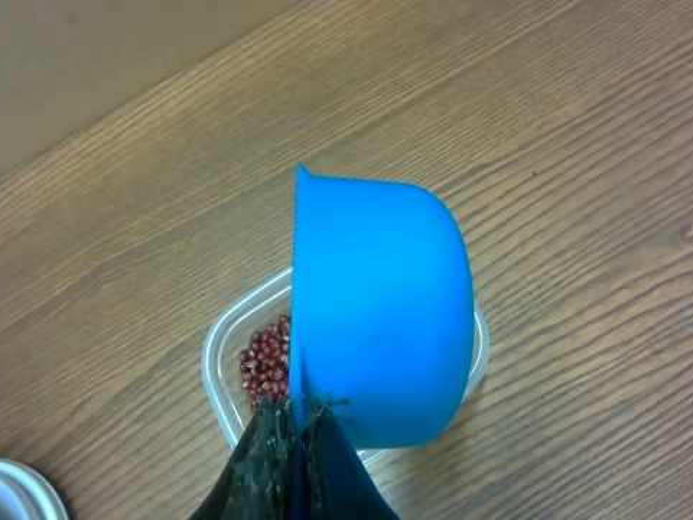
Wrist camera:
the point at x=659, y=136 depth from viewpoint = 0.37 meters
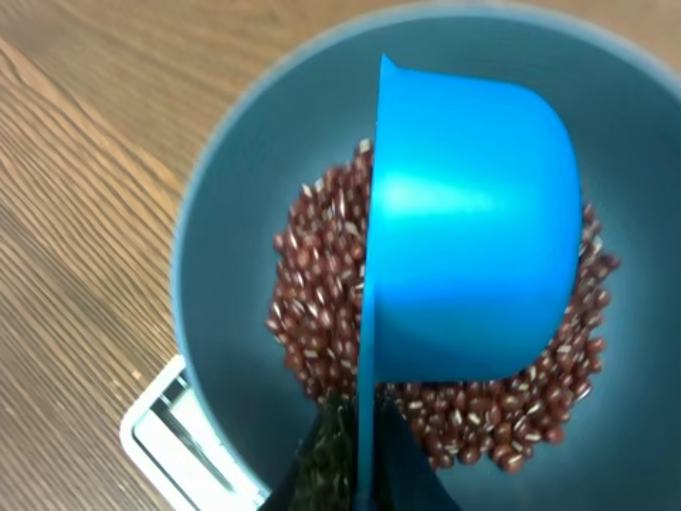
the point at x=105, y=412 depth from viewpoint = 0.22 meters
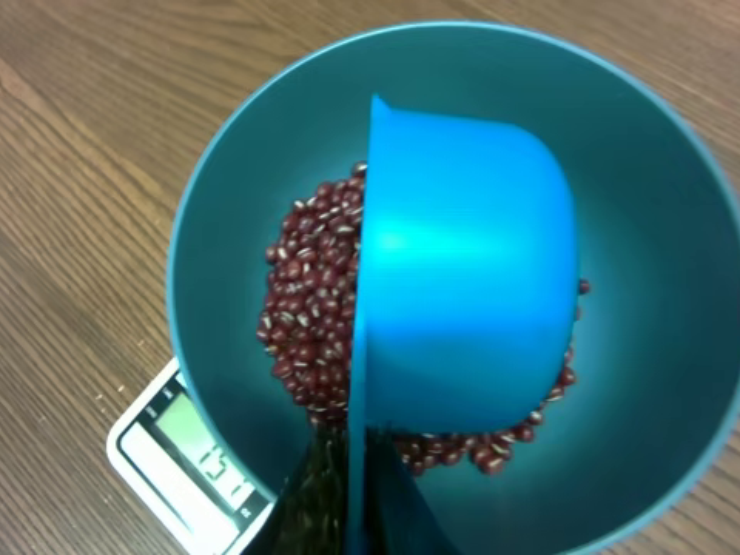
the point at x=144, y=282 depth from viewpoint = 0.25 meters
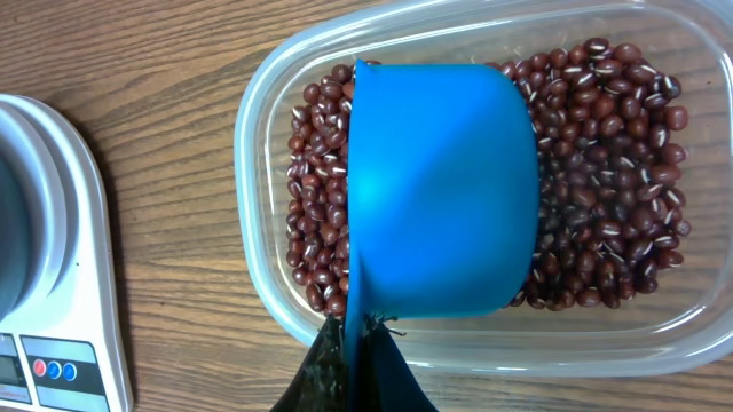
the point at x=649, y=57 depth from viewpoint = 0.15 meters
